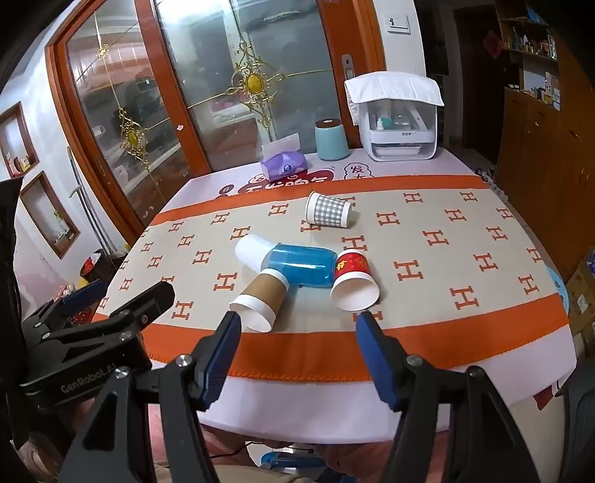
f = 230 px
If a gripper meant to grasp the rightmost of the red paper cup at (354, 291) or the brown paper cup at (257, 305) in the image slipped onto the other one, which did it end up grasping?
The brown paper cup

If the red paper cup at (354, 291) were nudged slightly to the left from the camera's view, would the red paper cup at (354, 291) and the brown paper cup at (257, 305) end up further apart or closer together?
Closer together

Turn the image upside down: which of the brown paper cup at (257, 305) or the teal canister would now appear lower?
The teal canister

